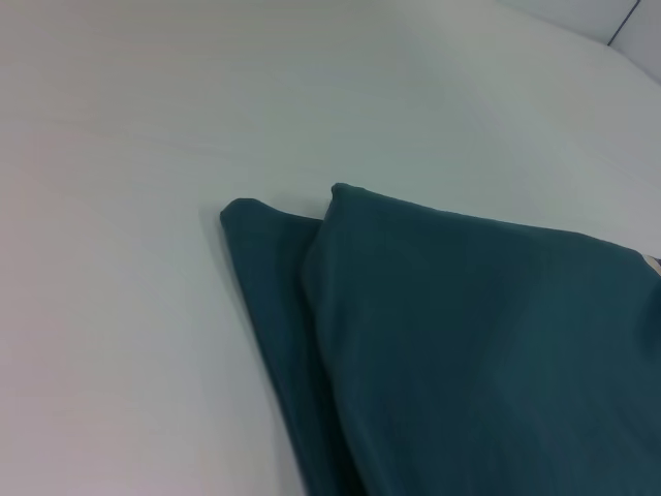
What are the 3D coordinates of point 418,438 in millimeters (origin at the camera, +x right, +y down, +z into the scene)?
(38, 74, 252)

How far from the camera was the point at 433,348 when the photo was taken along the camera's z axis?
296 millimetres

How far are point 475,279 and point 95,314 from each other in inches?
8.09

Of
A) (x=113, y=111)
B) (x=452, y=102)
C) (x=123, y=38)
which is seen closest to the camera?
(x=113, y=111)

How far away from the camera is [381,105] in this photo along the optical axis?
0.507 meters

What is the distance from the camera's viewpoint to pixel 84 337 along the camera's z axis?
0.231m

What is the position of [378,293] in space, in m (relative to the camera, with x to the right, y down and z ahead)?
(0.027, 0.021, 0.311)

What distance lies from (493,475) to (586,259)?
22.5 centimetres

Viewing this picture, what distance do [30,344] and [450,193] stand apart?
29.7 cm

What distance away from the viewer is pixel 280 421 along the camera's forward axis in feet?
0.780

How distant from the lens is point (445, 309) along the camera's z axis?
0.322m

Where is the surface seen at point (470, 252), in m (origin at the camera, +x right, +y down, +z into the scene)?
(0.087, 0.000, 0.371)

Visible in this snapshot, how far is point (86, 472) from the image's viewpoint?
0.638 feet

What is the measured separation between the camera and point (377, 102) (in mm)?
508

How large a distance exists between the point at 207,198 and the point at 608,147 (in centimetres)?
50.4

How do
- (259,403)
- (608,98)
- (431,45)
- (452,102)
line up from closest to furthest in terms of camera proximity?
1. (259,403)
2. (452,102)
3. (431,45)
4. (608,98)

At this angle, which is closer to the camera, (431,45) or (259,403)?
(259,403)

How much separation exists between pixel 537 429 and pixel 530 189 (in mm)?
257

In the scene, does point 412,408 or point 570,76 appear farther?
point 570,76

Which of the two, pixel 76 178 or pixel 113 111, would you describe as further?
pixel 113 111

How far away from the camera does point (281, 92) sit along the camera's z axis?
45.1cm

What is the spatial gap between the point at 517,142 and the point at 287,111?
0.793ft

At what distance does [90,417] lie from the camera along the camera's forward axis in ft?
0.683
